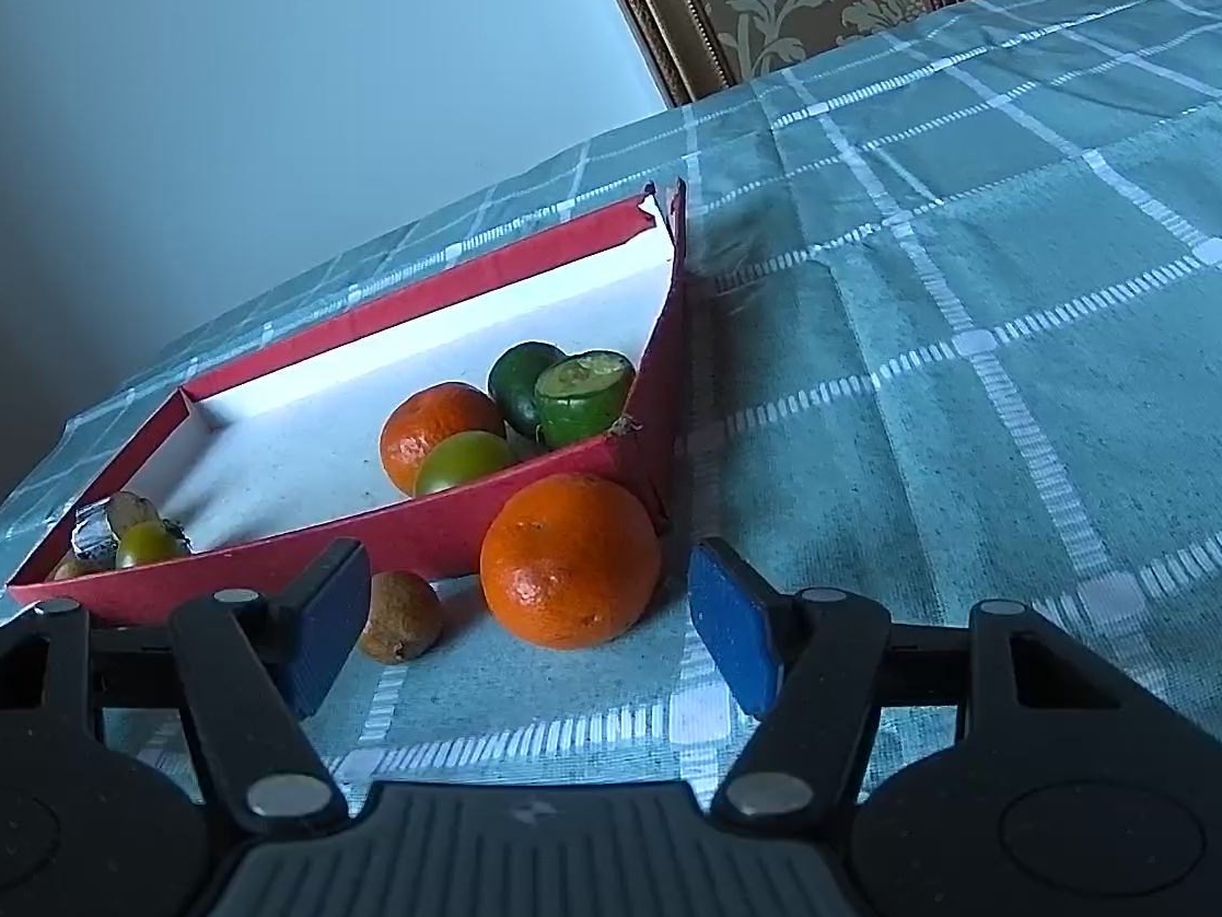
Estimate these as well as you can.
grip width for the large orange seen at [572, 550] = 4.3 centimeters
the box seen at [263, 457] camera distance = 40.9 centimeters
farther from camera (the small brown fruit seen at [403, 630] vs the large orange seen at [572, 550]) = The small brown fruit
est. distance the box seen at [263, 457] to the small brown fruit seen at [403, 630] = 22.1 centimeters
